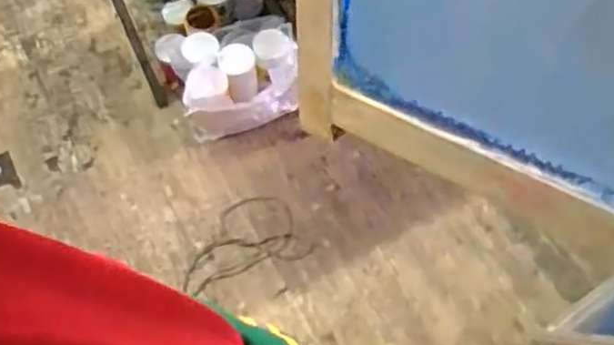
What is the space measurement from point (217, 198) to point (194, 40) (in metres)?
0.428

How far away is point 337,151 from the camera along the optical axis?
67.63 inches

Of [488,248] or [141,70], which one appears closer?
[488,248]

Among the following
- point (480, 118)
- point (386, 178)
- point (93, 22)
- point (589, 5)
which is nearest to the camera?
point (589, 5)

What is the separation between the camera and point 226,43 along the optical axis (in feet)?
5.485

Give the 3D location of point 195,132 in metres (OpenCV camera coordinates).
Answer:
(-0.309, -0.110, 1.768)

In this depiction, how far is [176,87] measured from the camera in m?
1.774

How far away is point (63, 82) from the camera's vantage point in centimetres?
181.5

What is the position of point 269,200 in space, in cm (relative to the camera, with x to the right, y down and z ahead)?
(-9.5, 7.2, 162.8)

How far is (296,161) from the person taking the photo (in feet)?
5.709

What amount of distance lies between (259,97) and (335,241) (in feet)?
1.336

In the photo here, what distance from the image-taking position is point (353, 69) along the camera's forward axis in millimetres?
506

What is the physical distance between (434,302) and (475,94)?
1156mm

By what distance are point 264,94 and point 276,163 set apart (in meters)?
0.187

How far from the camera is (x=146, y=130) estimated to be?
183.1 centimetres

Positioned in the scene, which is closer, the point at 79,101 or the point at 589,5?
the point at 589,5

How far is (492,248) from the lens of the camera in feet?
5.230

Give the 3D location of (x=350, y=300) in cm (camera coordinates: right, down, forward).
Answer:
(10.4, 30.4, 152.0)

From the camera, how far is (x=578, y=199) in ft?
1.404

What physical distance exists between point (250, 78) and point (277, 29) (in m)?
0.158

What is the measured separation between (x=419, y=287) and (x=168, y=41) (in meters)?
0.917

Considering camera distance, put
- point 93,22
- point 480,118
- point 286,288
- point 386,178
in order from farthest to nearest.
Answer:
point 93,22
point 386,178
point 286,288
point 480,118

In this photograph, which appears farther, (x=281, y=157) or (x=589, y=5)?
(x=281, y=157)
